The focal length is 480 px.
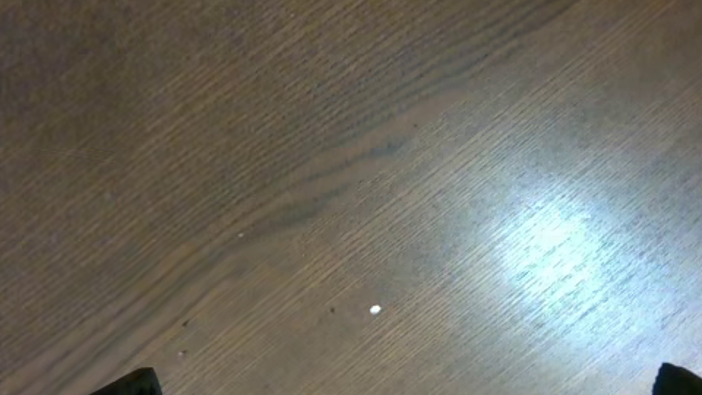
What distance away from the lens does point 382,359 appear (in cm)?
24.8

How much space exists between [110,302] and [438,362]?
0.165m

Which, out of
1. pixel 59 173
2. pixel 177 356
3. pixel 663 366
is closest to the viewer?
pixel 59 173

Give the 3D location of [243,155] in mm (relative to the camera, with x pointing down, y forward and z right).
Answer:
(-18, 217, -47)

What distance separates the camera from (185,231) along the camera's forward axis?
0.715 ft

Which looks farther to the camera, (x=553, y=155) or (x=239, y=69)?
(x=553, y=155)

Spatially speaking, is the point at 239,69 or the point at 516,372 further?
the point at 516,372

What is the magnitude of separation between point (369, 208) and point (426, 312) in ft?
0.216

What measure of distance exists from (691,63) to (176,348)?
309 mm

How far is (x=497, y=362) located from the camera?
0.861 ft

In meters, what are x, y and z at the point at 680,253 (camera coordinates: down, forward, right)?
(0.034, 0.273, 0.203)

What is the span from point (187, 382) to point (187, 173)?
0.101m

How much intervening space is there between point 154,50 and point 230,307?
0.384 ft

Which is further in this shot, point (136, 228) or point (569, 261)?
point (569, 261)

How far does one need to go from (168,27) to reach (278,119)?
5.6cm

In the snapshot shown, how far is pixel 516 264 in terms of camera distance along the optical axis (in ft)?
0.830

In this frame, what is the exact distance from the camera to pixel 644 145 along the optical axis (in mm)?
255

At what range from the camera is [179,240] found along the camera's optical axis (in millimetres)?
218

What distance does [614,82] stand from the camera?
0.803 feet

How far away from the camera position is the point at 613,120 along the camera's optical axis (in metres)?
0.248

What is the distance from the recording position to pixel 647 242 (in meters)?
0.267

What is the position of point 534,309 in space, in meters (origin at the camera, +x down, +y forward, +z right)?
(0.064, 0.260, 0.105)

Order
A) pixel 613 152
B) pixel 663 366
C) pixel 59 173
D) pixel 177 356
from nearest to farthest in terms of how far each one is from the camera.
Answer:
pixel 59 173
pixel 177 356
pixel 613 152
pixel 663 366
